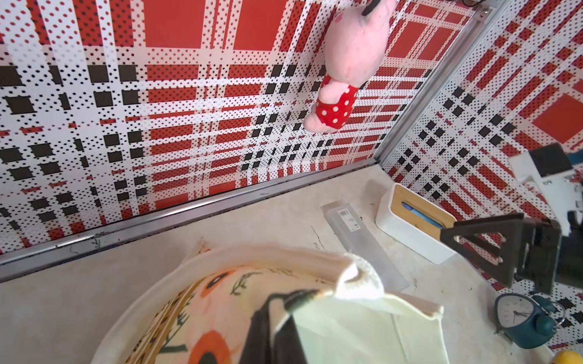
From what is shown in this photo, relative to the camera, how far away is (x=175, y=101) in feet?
1.195

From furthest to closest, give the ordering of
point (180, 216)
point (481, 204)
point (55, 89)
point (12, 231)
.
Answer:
1. point (481, 204)
2. point (180, 216)
3. point (12, 231)
4. point (55, 89)

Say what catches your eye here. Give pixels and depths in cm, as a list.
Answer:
- pencil case [359,245]: 60.9 cm
- white box [410,230]: 63.1 cm
- teal alarm clock [524,315]: 56.4 cm

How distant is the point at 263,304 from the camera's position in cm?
9.4

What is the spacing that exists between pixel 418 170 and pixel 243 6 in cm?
70.7

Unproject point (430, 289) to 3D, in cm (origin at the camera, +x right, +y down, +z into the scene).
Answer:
(30.8, 22.6, 60.4)

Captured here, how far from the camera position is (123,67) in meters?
0.289

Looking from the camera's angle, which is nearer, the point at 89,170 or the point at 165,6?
the point at 165,6

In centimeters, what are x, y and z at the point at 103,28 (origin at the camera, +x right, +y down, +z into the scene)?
(-20.0, -15.2, 25.0)

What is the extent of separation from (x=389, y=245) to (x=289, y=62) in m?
0.462

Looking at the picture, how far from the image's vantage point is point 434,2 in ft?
1.704

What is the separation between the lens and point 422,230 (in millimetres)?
626

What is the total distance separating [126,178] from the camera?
41.6 cm

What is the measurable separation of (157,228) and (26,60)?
0.316 metres

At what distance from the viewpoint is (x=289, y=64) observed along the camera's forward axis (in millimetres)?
436

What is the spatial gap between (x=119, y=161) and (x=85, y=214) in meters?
0.130

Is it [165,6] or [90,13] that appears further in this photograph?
[165,6]

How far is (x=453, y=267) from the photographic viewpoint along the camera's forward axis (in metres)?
0.675
